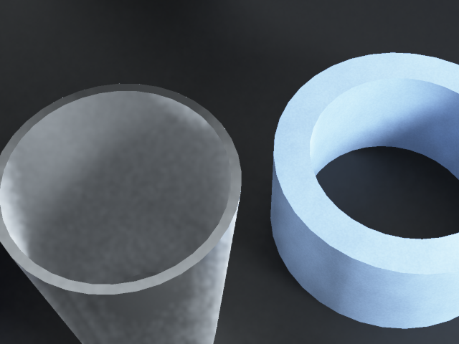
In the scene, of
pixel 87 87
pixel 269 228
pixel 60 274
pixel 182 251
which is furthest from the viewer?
pixel 87 87

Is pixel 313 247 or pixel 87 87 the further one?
pixel 87 87

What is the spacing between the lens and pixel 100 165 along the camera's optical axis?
272 millimetres

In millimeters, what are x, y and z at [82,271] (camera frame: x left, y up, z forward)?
(55, -38, 298)

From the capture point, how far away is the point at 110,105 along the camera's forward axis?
252 mm

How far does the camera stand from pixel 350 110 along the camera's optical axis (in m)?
0.337

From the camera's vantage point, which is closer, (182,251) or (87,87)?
(182,251)

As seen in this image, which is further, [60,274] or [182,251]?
[182,251]

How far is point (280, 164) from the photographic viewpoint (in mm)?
304

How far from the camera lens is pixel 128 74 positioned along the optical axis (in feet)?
1.292

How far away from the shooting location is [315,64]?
39.5 centimetres

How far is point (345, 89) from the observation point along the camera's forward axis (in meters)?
0.324

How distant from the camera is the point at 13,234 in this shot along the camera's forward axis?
22.8cm

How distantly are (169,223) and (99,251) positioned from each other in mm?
29

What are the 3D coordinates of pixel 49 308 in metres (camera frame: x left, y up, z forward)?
(0.074, -0.056, 0.324)

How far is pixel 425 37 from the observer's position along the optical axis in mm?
404

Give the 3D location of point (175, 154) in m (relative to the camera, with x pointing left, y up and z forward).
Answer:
(0.018, 0.006, 0.266)

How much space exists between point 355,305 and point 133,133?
0.113m

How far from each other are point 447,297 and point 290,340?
2.50 inches

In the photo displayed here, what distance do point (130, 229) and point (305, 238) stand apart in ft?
0.219

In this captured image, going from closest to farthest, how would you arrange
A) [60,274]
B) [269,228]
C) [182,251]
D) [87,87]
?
1. [60,274]
2. [182,251]
3. [269,228]
4. [87,87]

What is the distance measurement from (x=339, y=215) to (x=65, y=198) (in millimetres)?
99

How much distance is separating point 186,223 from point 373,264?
6.9 centimetres
